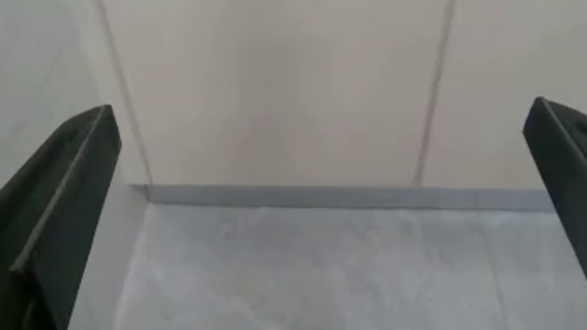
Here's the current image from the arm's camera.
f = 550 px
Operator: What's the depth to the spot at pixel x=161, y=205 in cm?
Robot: 88.5 cm
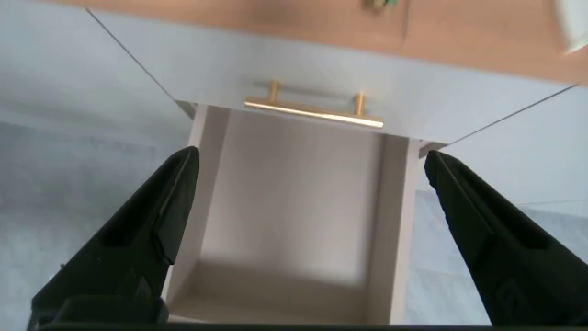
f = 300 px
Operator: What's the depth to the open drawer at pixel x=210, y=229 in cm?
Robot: 55.2 cm
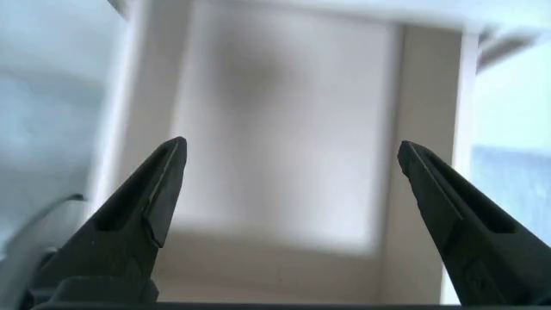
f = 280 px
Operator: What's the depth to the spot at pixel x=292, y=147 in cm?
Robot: 38.8 cm
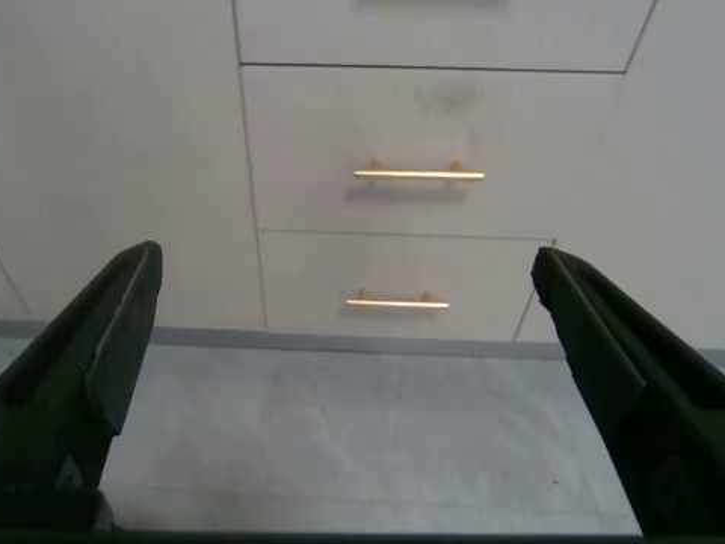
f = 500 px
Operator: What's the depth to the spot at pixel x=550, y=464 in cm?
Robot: 75.1 cm
